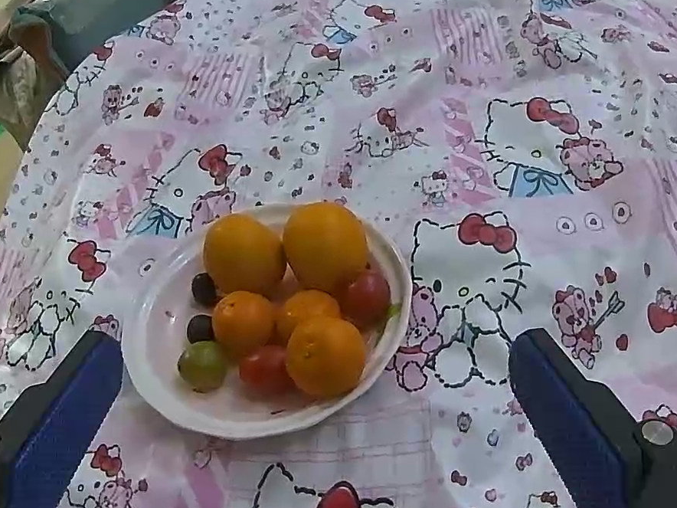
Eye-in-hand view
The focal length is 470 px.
As seen in the frame, should the orange seen at (327,355) be carried up or down to reach the pink cartoon-print cloth seen at (625,155)?
up
Horizontally, relative to the red tomato seen at (263,373), is the white plate seen at (152,342) left or right in the picture?
left
Is a gripper opening of 3 centimeters wide enough to fit around the orange seen at (327,355)?
No.
